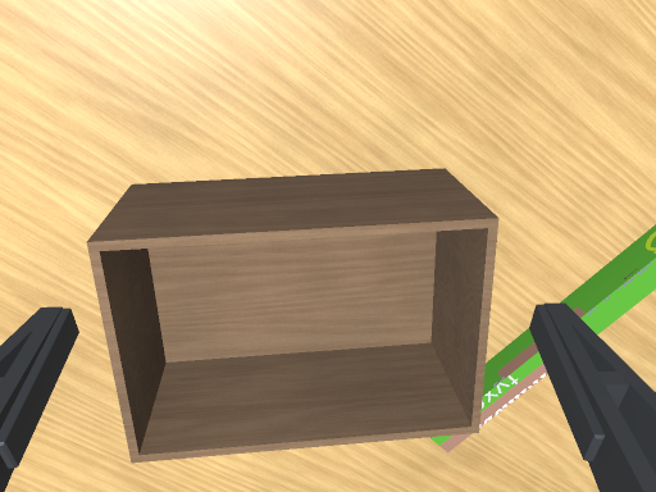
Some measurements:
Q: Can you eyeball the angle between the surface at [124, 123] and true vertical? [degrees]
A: approximately 90 deg
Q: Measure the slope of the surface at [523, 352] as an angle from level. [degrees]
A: approximately 89 deg
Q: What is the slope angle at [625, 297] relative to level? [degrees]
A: approximately 0 deg
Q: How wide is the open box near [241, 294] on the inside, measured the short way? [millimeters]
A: approximately 67 mm
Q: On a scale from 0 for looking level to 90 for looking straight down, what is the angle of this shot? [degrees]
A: approximately 67 deg
